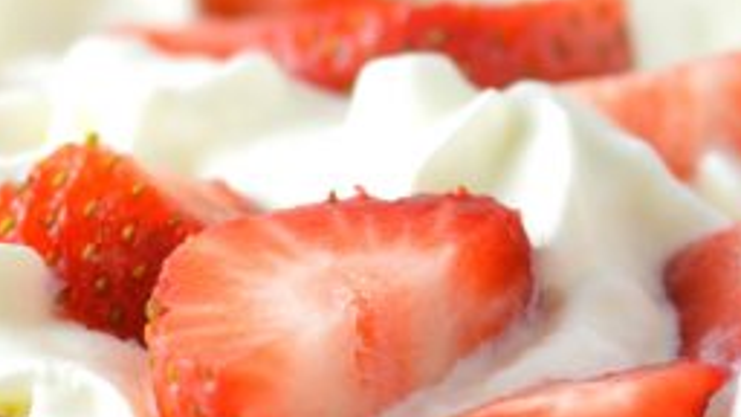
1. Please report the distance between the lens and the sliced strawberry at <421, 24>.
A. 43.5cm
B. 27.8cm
A.
